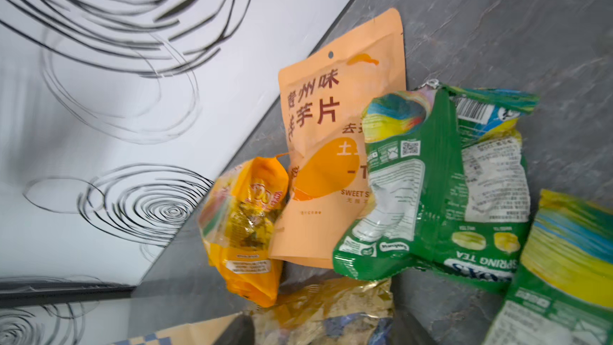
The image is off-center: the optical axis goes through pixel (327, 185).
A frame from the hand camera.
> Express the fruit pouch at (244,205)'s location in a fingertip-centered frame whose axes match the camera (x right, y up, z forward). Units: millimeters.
(-87, 33, 171)
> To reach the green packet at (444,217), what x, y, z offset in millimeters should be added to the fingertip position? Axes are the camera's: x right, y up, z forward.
(75, 34, 49)
